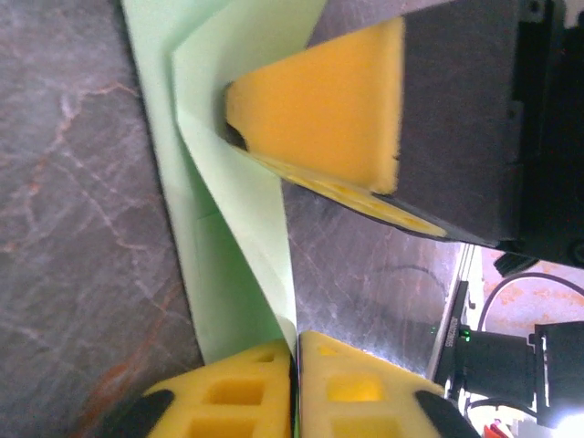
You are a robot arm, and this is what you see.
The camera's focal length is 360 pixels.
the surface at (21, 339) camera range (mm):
54
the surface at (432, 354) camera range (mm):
305
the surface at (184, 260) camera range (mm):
79
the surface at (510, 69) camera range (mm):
77
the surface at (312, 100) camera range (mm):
73
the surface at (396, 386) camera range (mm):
64
